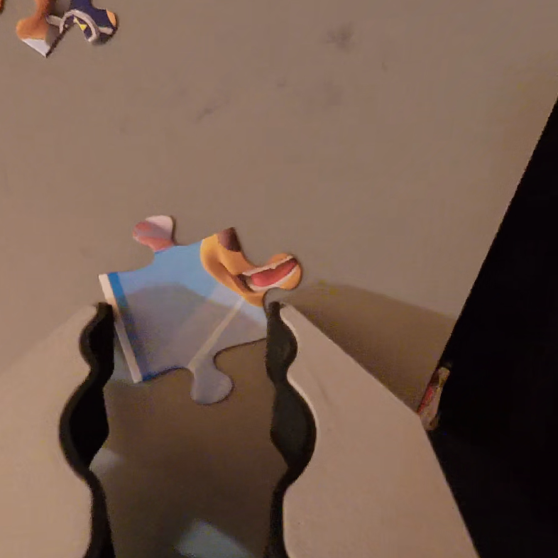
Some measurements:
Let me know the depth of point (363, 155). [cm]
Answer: 17.4
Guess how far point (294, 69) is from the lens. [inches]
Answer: 7.0
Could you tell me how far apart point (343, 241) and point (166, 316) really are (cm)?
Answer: 5.3
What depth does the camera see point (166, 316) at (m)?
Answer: 0.151
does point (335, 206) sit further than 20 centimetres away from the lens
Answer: No.
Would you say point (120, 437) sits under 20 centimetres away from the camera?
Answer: Yes.
